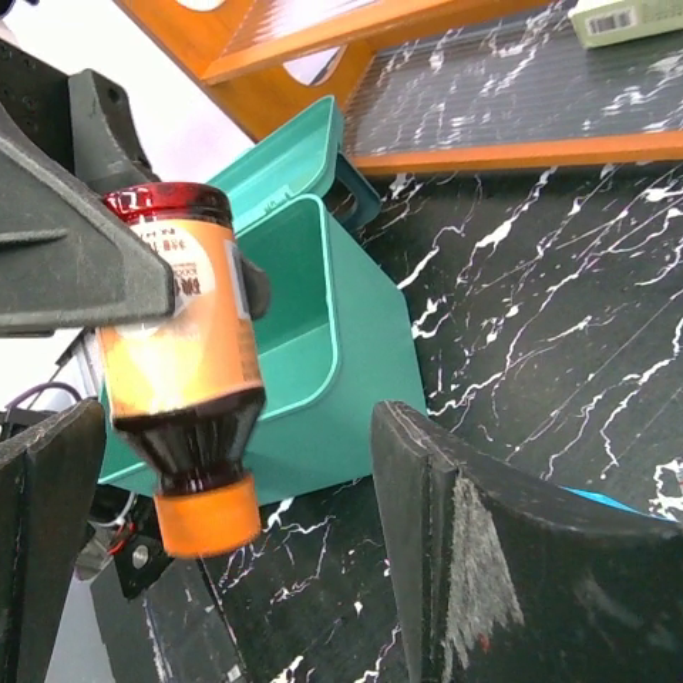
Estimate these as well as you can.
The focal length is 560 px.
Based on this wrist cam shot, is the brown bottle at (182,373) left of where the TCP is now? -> Yes.
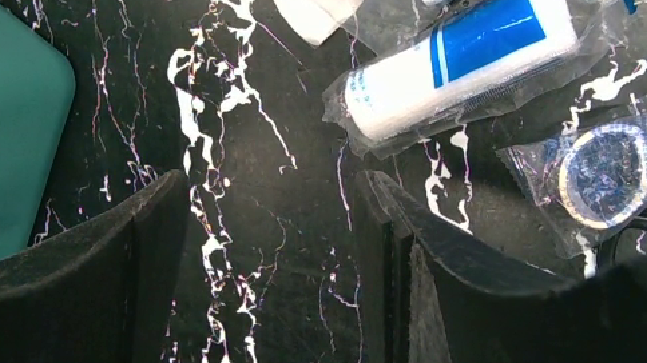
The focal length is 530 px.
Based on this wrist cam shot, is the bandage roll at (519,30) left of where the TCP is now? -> No.
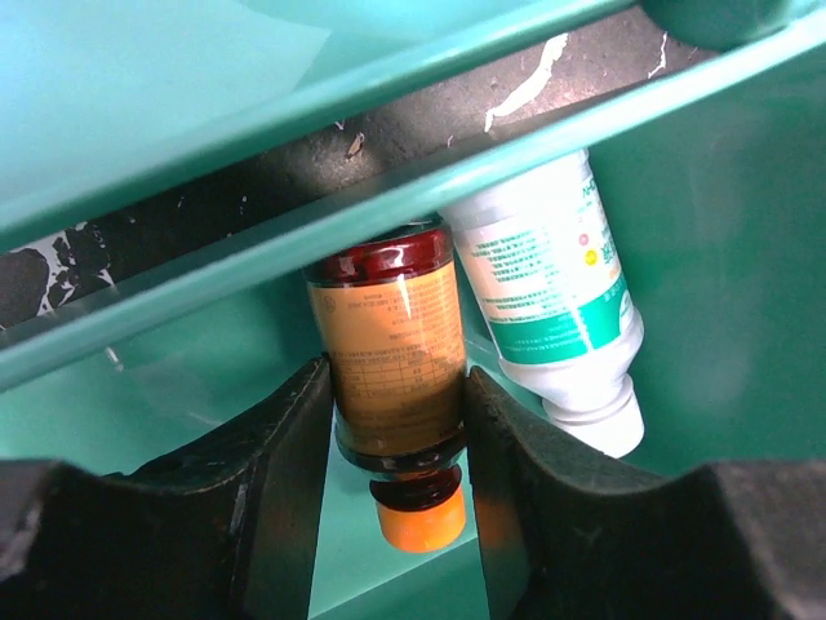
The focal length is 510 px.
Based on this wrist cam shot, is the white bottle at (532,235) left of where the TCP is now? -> No.
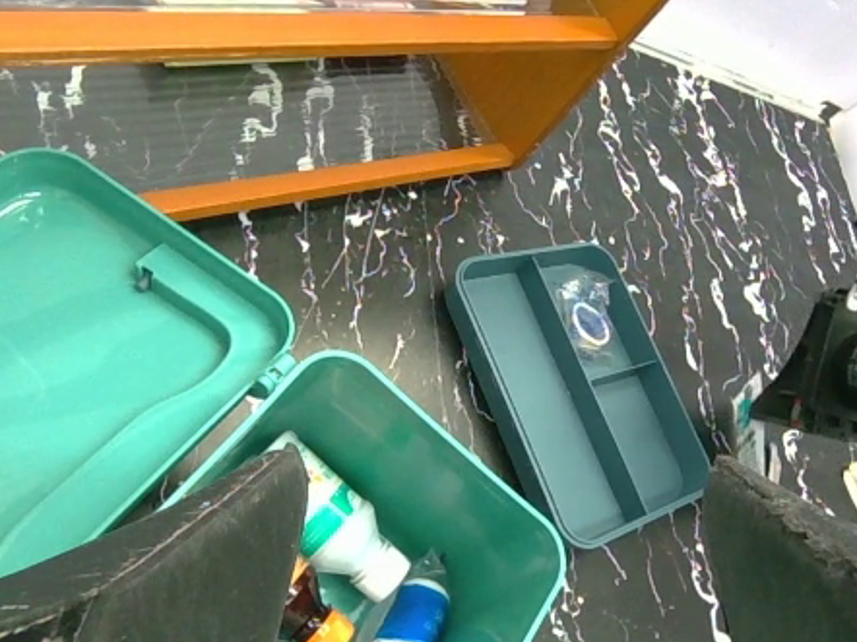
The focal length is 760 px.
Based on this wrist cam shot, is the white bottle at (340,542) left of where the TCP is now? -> Yes.
